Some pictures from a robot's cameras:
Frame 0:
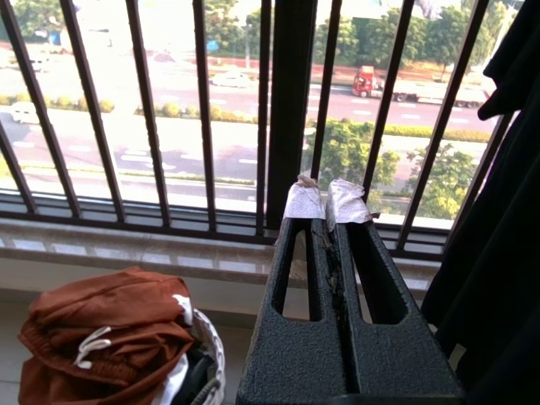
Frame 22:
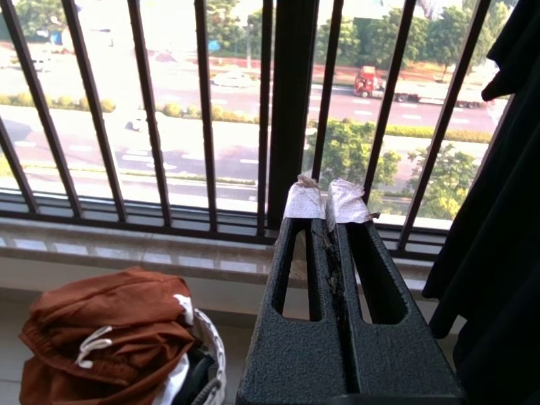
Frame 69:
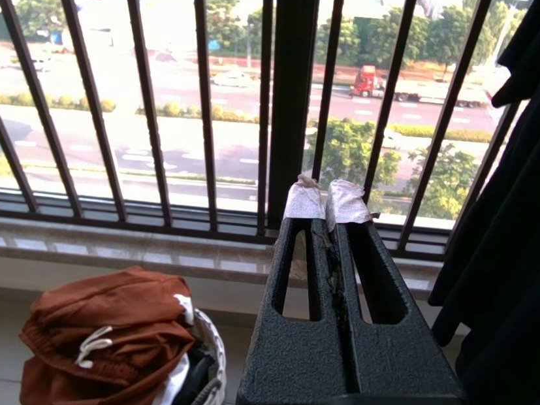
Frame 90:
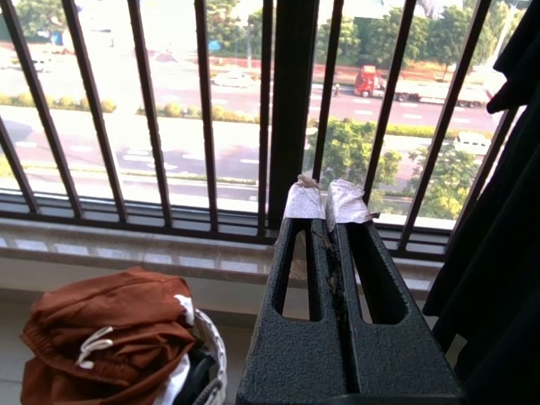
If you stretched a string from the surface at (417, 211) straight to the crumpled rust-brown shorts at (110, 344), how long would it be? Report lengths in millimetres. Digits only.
793
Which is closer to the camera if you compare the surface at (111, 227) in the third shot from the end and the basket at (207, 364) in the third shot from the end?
basket at (207, 364) in the third shot from the end
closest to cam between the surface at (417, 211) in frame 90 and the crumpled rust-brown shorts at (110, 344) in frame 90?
crumpled rust-brown shorts at (110, 344) in frame 90
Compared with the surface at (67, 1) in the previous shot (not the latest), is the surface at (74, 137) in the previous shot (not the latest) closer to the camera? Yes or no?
No
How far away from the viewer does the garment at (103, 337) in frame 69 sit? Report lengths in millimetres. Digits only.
737
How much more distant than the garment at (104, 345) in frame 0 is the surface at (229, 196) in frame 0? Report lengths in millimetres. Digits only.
427
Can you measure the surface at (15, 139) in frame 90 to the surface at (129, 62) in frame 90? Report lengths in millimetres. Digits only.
403
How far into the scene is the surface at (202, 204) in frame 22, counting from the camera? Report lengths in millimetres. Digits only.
1180
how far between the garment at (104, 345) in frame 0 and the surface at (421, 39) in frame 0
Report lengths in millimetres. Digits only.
797
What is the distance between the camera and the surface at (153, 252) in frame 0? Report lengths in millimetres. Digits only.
1171
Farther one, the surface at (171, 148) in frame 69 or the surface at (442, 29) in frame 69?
surface at (171, 148) in frame 69
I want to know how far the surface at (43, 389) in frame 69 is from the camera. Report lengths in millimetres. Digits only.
730
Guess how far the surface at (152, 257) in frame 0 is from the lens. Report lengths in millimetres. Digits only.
1161
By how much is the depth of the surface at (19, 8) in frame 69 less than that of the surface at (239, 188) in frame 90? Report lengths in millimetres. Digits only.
292
